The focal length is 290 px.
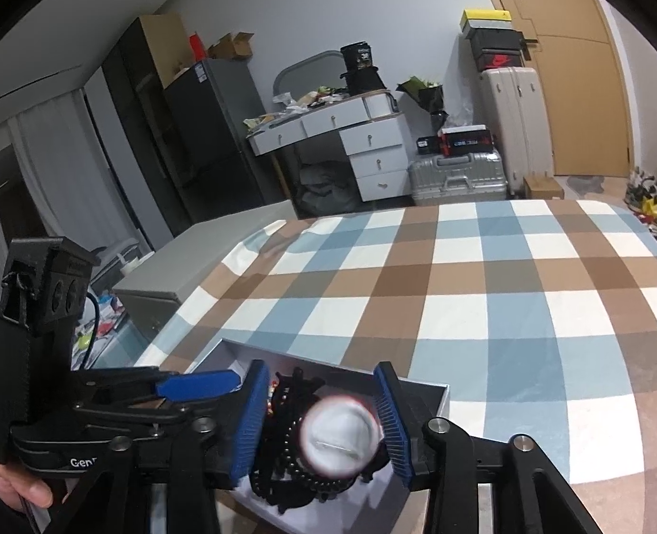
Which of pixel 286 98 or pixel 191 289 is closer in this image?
pixel 191 289

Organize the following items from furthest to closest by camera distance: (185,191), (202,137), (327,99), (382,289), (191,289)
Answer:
(185,191) → (202,137) → (327,99) → (191,289) → (382,289)

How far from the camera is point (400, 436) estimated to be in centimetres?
7.2

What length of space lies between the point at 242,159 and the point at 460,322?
75.41 inches

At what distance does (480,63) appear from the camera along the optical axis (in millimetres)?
1215

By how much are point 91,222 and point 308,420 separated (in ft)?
11.401

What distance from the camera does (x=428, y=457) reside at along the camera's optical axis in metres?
0.062

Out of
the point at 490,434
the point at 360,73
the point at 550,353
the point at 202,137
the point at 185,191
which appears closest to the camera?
the point at 490,434

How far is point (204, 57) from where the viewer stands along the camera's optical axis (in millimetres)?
1744

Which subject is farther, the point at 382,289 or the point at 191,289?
the point at 191,289

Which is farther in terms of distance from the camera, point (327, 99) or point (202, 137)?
point (202, 137)

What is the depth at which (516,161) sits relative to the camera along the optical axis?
1216 mm

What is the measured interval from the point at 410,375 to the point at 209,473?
7.39 inches

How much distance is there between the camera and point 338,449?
9.8cm

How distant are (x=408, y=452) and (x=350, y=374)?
98 millimetres

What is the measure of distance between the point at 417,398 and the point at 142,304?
24.62 inches

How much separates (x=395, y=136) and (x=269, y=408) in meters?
1.595

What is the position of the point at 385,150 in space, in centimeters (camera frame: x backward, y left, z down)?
(-153.9, -32.2, -66.0)

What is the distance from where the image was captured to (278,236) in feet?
1.849

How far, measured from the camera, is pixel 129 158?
2.255 meters

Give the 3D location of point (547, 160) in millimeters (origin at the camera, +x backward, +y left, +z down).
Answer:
(-1140, -1133, -585)

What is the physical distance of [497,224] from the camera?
0.372m

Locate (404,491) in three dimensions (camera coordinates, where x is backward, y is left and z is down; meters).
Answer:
(-0.133, -0.047, 0.133)
